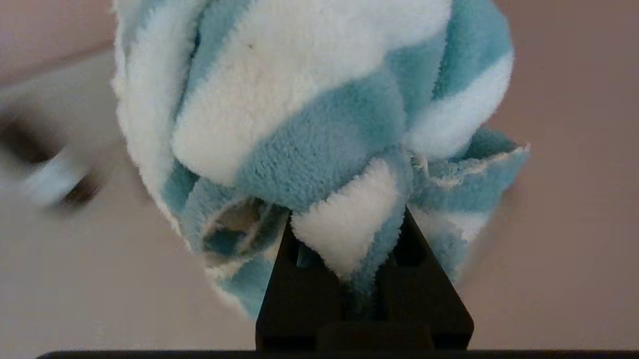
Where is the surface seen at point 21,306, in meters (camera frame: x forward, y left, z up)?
(0.410, 0.380, -0.162)

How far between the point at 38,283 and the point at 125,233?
0.389ft

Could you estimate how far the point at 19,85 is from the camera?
47.9 centimetres

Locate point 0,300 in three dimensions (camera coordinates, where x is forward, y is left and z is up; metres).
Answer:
(0.419, 0.415, -0.157)

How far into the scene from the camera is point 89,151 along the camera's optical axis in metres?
0.571

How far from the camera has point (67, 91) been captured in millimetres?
503

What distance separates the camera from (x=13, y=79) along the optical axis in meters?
0.484

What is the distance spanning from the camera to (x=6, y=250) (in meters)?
0.468

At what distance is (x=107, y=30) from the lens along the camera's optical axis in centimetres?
49.5

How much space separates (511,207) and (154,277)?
41.8cm

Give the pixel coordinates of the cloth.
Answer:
[307,103]

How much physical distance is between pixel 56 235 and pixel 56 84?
0.229m

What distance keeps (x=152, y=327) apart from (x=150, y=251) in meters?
0.106

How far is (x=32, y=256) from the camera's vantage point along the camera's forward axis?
458mm

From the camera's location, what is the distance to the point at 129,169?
54.5cm
